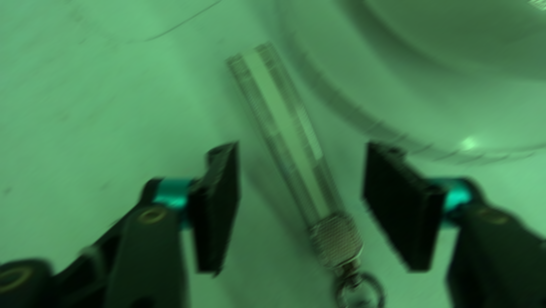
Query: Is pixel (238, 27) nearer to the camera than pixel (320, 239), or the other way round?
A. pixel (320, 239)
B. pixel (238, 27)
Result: A
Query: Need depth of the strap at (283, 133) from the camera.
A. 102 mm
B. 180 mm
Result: A
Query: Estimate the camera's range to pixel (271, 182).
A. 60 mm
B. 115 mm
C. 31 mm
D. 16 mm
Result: B
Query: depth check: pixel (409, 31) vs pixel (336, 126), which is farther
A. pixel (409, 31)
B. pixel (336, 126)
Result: B
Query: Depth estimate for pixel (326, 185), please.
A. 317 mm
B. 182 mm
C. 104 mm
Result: C
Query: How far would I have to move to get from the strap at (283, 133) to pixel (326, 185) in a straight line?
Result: 25 mm
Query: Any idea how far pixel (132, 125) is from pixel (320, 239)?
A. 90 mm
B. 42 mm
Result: A
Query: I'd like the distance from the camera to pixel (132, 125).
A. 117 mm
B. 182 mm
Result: A
